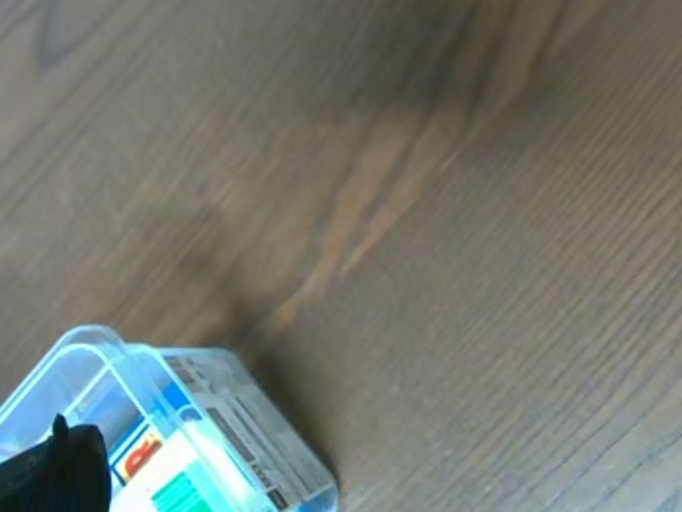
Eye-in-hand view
> Horizontally speaking, is the container @ x=270, y=428 right of the tool tip? Return a boolean.
False
> By how much should the gripper move forward to bring its tips level with the container @ x=270, y=428? Tell me briefly.
Looks like 17.5 centimeters.
